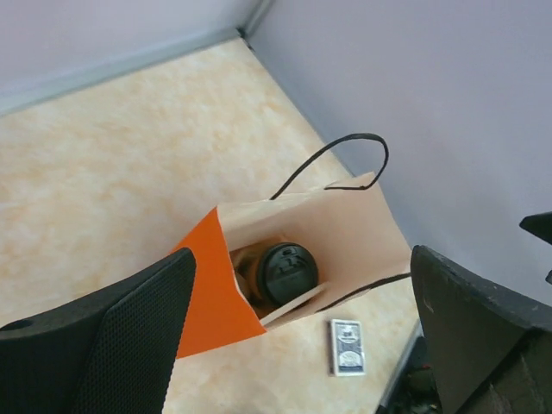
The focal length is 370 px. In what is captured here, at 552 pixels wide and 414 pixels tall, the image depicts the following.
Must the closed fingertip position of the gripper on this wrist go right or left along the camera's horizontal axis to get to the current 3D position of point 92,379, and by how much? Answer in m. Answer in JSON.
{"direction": "left", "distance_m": 0.049}

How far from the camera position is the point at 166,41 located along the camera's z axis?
2.265ft

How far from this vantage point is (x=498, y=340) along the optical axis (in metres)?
0.079

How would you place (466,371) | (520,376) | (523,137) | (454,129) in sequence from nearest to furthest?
(520,376)
(466,371)
(523,137)
(454,129)

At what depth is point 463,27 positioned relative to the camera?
60.2cm

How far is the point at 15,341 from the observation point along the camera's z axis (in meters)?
0.061

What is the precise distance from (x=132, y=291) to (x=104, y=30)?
57.8cm

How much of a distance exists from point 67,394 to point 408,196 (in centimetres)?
83.8

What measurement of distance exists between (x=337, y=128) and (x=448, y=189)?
0.277 meters

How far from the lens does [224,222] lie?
37.2 centimetres

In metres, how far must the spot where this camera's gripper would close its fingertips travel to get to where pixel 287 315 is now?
0.215

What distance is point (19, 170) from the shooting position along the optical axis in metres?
0.495

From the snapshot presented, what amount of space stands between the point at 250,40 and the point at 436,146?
1.590 feet

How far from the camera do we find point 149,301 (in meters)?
0.108

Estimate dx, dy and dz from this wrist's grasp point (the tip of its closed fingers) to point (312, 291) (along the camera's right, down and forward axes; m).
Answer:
(0.034, 0.083, 0.302)

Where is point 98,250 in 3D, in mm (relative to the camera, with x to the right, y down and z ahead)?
(-232, 57, 506)

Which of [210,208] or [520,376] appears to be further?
[210,208]

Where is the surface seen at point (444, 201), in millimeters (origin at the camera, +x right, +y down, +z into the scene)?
(369, -12, 788)

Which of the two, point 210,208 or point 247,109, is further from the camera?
point 247,109

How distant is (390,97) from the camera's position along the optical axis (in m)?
0.742

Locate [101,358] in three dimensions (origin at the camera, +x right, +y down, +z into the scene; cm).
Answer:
(-3.8, 3.3, 8.4)

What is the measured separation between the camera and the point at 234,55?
0.780m

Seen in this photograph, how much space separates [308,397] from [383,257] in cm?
29.0

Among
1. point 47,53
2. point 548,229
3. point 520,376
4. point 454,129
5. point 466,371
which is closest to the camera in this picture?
point 520,376

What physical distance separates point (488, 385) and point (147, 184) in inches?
21.84

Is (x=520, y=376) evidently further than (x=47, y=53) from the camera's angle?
No

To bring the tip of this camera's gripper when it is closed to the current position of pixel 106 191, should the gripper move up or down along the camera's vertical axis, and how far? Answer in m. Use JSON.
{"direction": "up", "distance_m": 0.041}
